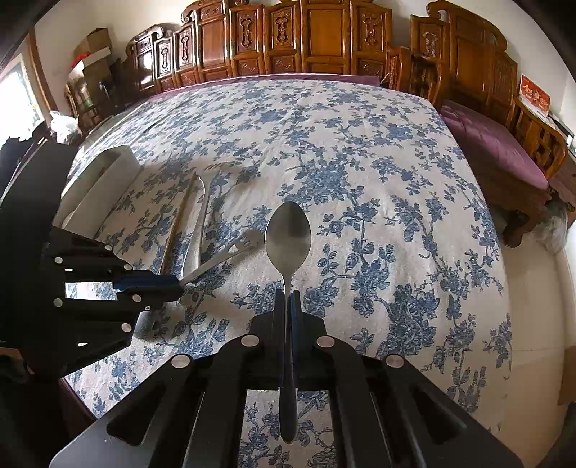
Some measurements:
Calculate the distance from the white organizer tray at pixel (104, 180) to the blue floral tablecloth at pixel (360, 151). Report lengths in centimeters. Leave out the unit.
37.4
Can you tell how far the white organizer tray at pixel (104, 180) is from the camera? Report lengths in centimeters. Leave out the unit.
23.8
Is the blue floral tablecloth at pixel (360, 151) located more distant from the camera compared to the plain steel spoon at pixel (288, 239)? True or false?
true
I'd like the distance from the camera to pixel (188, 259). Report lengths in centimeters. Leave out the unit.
19.9
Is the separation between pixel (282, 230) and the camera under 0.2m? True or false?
true
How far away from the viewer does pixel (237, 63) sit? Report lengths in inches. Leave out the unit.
39.0
